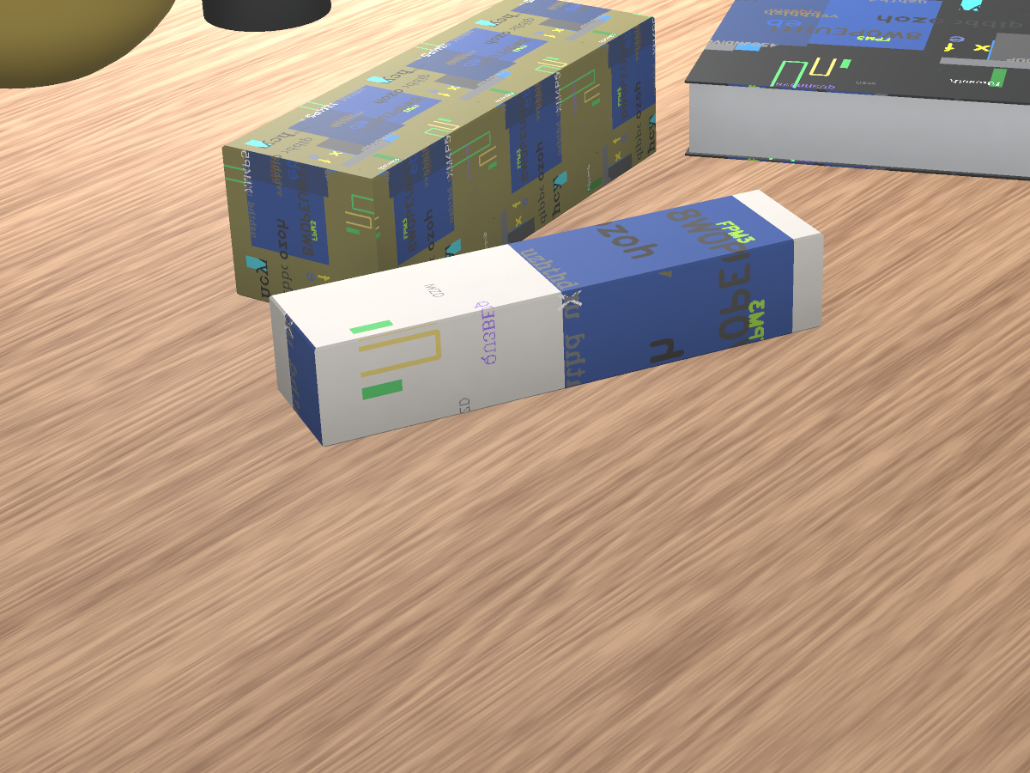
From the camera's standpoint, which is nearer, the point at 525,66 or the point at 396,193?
the point at 396,193

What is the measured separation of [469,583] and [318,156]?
0.21m

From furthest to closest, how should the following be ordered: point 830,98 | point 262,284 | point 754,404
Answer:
point 830,98
point 262,284
point 754,404

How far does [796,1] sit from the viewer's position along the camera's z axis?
1.07 metres

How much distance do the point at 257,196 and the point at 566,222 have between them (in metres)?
0.14

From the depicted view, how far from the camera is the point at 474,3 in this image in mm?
1191

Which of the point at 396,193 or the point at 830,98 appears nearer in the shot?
the point at 396,193

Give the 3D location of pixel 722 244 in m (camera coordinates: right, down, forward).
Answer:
(0.074, -0.050, 0.827)

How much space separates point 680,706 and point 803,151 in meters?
0.40

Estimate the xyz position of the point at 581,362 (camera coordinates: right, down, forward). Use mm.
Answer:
(23, -9, 812)

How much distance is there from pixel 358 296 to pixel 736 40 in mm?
297

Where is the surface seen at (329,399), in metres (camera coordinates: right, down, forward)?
(-0.062, 0.004, 0.776)

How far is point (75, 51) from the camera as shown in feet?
3.52

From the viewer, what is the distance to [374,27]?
116.5 centimetres

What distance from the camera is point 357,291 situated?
31.65 inches

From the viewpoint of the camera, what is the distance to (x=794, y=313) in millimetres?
842

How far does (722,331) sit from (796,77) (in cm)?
19.2

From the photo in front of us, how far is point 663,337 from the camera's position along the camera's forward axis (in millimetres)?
823

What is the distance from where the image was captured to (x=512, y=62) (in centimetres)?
93.2

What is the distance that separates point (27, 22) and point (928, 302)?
1.425ft

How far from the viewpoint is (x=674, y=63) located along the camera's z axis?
110.2 cm

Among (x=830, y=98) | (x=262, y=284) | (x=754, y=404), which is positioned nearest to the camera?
(x=754, y=404)
